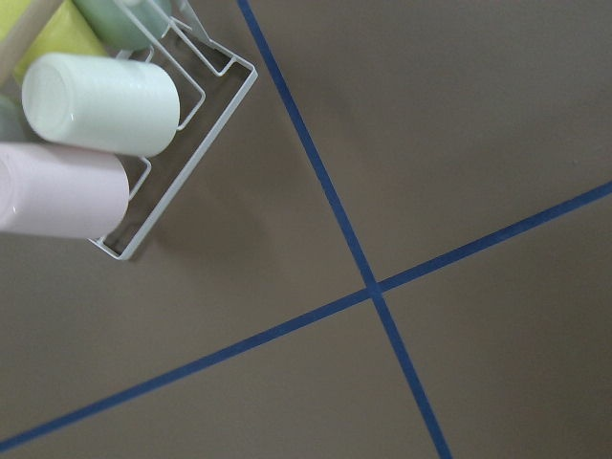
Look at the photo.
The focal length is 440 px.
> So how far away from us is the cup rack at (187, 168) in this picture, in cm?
41.9 centimeters
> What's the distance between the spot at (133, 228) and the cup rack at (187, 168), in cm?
7.6 centimeters
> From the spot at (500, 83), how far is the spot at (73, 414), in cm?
49.3 centimeters
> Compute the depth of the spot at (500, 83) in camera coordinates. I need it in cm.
40.1 centimeters
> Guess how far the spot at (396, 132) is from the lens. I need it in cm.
40.6 centimeters
